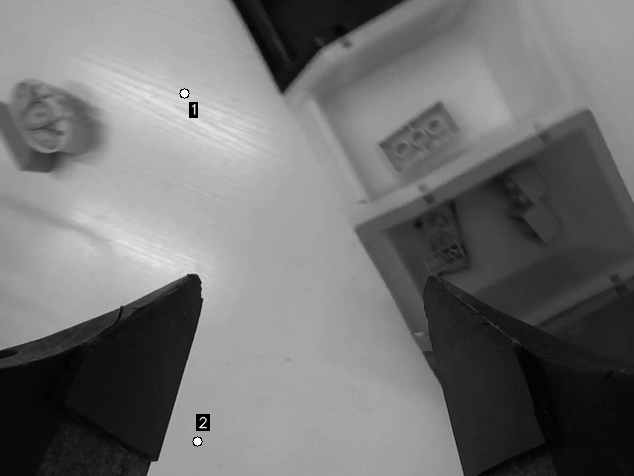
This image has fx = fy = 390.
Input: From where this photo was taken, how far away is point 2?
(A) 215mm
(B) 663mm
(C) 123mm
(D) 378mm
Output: (D)
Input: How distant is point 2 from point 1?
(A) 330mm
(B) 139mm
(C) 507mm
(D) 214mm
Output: (A)
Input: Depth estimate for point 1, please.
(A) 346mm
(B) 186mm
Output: (A)
